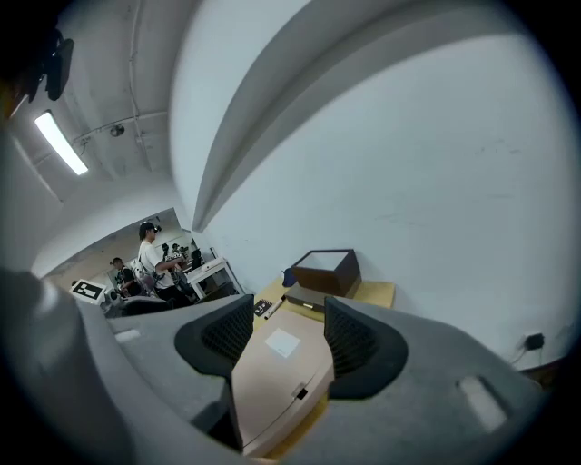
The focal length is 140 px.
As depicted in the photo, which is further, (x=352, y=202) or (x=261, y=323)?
(x=261, y=323)

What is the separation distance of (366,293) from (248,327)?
44.4 centimetres

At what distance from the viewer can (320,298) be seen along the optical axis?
0.419 meters

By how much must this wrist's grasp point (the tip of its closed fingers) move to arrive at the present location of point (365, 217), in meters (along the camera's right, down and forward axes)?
(0.230, -0.094, 0.271)

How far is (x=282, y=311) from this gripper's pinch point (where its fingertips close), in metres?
0.363

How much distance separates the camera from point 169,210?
2.387 meters

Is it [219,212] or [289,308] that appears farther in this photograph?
[219,212]

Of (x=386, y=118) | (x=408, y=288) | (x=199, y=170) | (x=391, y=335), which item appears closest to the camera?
(x=391, y=335)

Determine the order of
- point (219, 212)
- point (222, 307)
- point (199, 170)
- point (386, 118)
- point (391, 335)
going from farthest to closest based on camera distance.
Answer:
1. point (219, 212)
2. point (199, 170)
3. point (386, 118)
4. point (222, 307)
5. point (391, 335)

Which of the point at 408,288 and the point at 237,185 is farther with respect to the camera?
the point at 237,185

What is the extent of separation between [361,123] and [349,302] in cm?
40.2

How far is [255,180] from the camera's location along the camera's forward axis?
652 millimetres

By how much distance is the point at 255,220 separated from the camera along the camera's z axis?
0.810 m

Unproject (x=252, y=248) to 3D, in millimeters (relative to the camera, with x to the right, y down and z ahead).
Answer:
(-278, 126, 1005)

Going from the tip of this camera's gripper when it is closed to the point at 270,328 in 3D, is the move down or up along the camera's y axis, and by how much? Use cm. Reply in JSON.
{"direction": "down", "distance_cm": 22.9}

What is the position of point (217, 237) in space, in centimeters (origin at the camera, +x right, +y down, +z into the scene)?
(-93.8, 7.7, 165.9)

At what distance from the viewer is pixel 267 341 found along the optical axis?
30.5cm

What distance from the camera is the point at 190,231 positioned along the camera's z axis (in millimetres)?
2606

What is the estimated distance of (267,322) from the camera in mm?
380

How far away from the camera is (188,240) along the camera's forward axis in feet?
11.881

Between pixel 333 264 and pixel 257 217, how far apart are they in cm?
53.0

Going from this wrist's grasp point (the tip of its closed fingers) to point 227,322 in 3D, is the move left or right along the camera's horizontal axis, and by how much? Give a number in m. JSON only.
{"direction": "left", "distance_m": 0.027}

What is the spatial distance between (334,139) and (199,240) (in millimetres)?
3253

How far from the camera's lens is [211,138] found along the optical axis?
47.6cm

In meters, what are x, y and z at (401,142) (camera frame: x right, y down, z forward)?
(0.261, -0.209, 0.235)

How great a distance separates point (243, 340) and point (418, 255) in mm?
451

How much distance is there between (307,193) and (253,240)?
58.5cm
